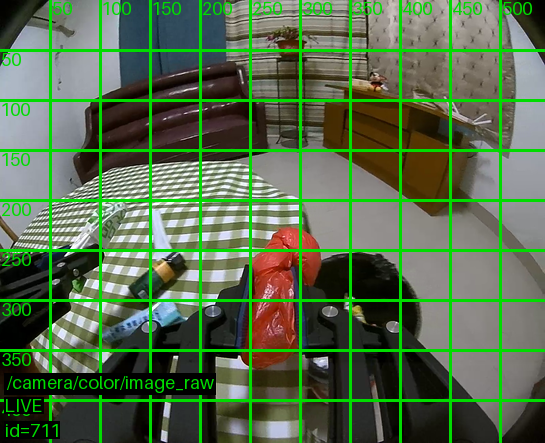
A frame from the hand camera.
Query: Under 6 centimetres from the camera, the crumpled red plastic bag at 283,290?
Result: no
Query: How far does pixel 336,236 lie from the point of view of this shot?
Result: 104.4 centimetres
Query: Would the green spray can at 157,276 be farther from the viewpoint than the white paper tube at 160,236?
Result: no
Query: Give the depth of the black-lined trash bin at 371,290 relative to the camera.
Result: 33.5 centimetres
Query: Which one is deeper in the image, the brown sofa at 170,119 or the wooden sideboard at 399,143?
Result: the brown sofa
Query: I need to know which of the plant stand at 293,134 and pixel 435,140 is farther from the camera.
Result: the plant stand at 293,134
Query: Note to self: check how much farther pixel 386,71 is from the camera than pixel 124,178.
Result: 93.8 centimetres
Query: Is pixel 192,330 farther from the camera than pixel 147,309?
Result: no
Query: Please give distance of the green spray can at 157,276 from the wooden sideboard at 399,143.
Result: 149.6 centimetres
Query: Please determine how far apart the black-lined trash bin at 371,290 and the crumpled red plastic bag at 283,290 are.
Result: 30.5 centimetres
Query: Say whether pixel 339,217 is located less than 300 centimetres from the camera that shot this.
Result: yes
